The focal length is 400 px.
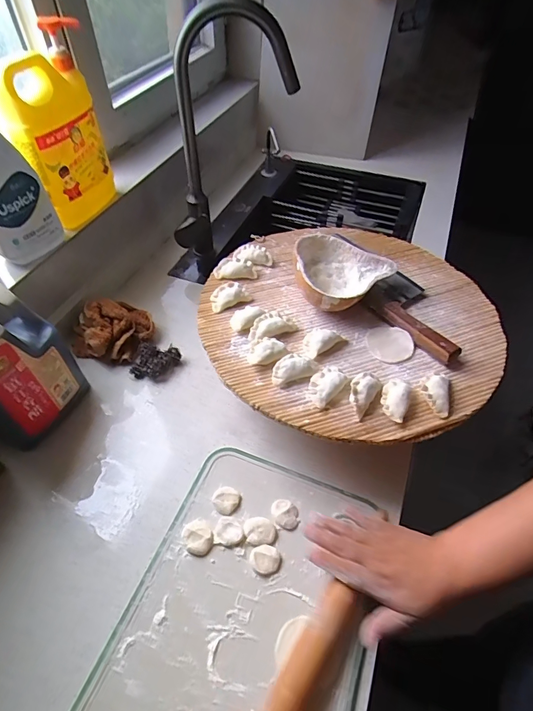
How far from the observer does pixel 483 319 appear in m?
0.571

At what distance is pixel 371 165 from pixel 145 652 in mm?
1183

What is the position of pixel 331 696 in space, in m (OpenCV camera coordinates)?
(0.063, 0.331, 0.384)

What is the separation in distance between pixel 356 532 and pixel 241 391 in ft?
0.677

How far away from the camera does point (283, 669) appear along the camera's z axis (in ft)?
1.232

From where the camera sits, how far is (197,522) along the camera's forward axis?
0.490 metres

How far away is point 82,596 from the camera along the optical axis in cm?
44.4

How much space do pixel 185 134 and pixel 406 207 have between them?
0.679m

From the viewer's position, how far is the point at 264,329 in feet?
1.749

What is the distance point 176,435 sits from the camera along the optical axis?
1.916 feet

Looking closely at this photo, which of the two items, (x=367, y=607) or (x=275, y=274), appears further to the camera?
(x=275, y=274)

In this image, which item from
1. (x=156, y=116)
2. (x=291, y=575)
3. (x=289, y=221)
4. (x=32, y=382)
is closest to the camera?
(x=291, y=575)

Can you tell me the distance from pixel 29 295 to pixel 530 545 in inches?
33.75

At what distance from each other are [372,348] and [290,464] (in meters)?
0.194

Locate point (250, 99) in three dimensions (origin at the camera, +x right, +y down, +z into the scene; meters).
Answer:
(-0.045, -0.711, 1.116)

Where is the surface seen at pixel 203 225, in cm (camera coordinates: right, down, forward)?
(-12.9, -26.3, 80.5)

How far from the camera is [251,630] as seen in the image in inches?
16.71

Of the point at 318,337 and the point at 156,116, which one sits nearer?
the point at 318,337

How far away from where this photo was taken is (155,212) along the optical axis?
2.757 ft

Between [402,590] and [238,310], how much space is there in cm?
38.5

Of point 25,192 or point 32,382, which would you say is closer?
point 32,382

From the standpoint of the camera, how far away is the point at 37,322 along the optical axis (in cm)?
53.1

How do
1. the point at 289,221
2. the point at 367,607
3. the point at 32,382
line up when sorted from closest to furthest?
the point at 367,607, the point at 32,382, the point at 289,221
